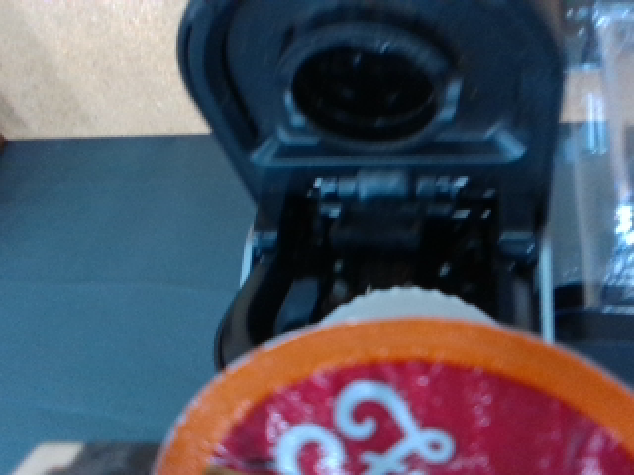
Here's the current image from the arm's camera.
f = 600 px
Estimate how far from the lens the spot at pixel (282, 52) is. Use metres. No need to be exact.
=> The camera is 0.19m from the spot at pixel (282, 52).
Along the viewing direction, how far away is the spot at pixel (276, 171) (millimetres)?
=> Around 237mm.
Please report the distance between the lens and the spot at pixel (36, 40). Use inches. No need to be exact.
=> About 23in.
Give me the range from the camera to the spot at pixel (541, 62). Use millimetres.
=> It's about 172mm away.
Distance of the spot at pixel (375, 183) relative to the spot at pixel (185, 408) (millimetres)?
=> Just about 342mm.
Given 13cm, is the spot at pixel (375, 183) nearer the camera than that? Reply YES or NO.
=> NO.
